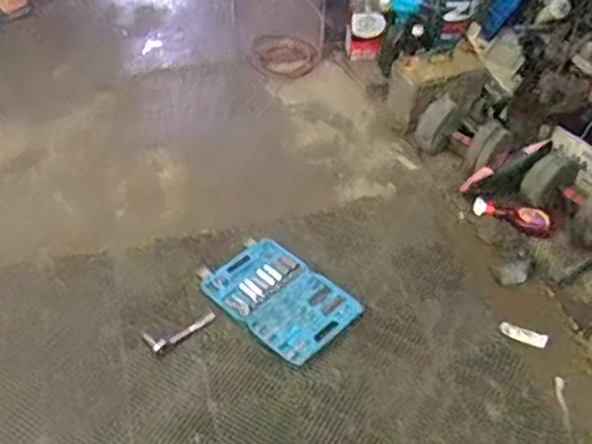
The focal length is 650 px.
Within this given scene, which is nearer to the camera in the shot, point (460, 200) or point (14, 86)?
point (460, 200)

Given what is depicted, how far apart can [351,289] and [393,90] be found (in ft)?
2.694

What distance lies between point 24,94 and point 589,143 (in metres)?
2.139

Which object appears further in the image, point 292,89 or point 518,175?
point 292,89

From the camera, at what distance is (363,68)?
262.6 cm

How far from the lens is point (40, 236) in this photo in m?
1.967

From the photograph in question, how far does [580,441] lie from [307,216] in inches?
36.61

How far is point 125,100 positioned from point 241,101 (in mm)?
451

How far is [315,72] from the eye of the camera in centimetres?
271.5

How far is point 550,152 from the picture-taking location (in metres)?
2.100

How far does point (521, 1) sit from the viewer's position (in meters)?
2.443

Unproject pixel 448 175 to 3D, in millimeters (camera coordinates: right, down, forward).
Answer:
(508, -156, 2198)

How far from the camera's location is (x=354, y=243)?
190.4 cm

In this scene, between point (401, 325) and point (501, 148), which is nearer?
point (401, 325)

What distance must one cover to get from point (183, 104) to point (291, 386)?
4.171ft

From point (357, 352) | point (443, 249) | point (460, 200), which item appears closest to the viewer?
point (357, 352)

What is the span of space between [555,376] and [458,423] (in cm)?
27.2

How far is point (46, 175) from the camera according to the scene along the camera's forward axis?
212.8cm

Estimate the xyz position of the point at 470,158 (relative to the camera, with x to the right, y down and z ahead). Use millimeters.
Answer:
(575, -211, 2175)

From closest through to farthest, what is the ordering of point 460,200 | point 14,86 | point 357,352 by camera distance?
point 357,352, point 460,200, point 14,86

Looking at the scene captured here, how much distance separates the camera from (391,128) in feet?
7.454

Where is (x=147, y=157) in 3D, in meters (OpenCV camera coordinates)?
(-0.522, -0.227, 2.244)

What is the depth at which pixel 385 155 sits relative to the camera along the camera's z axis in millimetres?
2264
